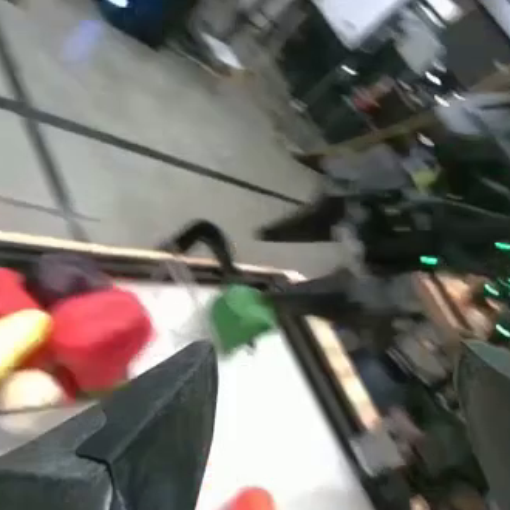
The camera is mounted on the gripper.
Robot, how far forward along the gripper's axis is the pepper at [102, 325] from your fingertips (cm)?
Answer:
24.9 cm
How far should you strafe to line up with the pepper at [102, 325] (cm)?
Answer:
left: 15.5 cm
